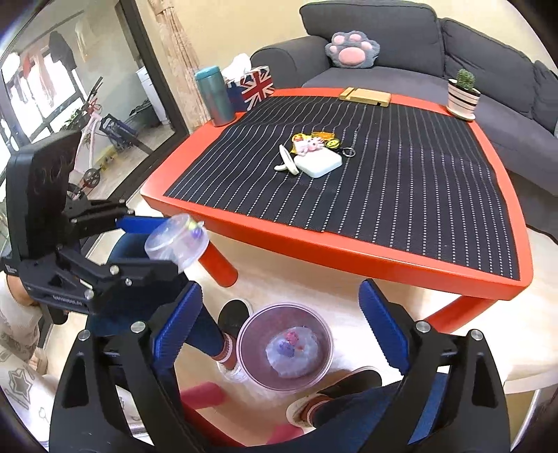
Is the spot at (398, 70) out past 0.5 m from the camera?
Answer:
Yep.
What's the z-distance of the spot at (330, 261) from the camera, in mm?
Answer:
244 mm.
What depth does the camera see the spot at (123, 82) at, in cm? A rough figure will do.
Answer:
175 cm.
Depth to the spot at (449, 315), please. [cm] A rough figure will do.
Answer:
31 cm.
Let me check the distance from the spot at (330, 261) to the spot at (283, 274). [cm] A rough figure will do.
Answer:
51 cm.
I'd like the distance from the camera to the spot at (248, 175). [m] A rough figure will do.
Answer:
0.34 m.
